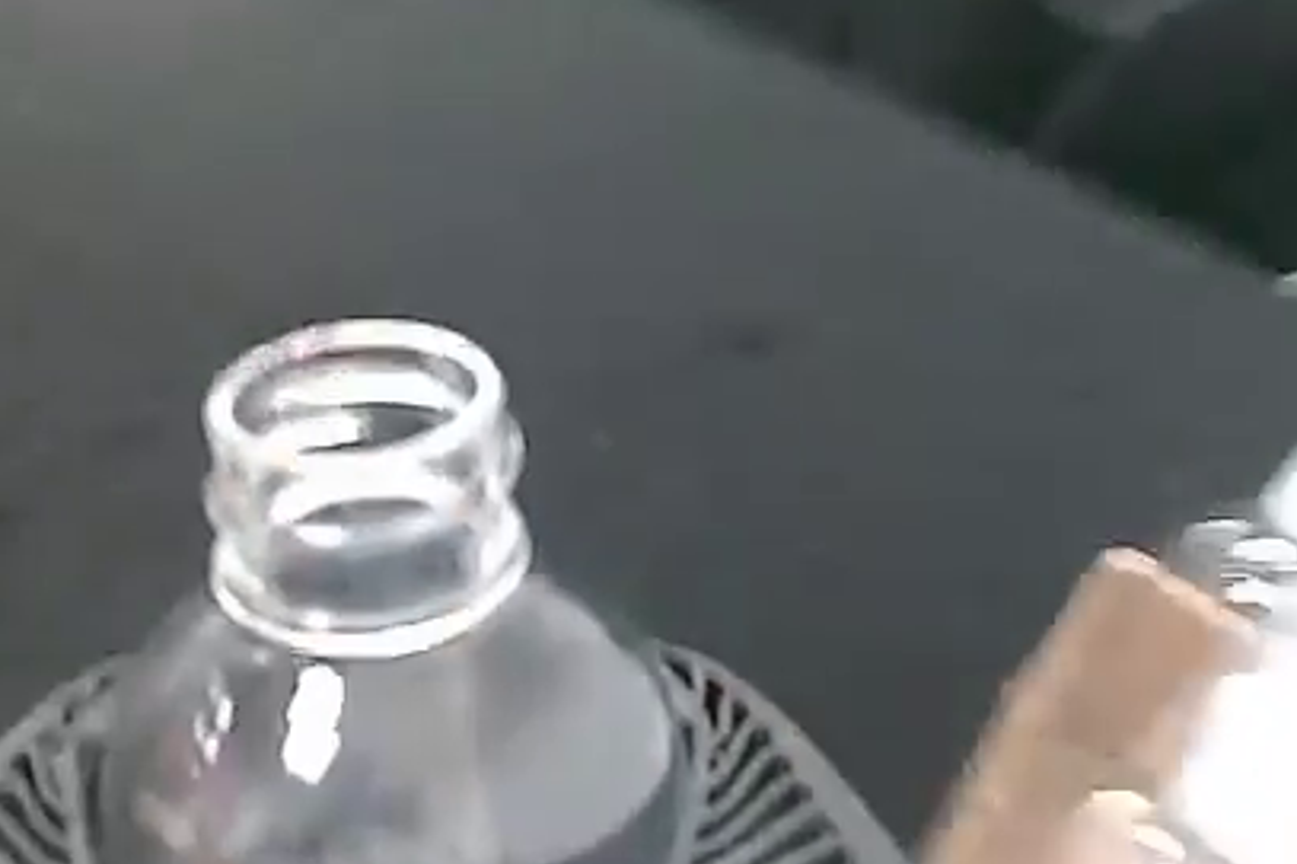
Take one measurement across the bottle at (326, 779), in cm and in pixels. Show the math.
True size ~ 4.3 cm
Edges: (103, 779), (686, 779)
Size in pixels = 686 - 103 = 583 px
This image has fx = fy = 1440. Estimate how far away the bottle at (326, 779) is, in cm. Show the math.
Distance = focal length * true size / size in pixels = 1440 * 4.3 / 583 = 10.6 cm
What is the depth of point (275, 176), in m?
0.42
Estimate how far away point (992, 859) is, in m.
0.30
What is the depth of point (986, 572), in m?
0.35
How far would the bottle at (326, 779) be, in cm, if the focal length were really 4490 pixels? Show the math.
Distance = focal length * true size / size in pixels = 4490 * 4.3 / 583 = 33.1 cm
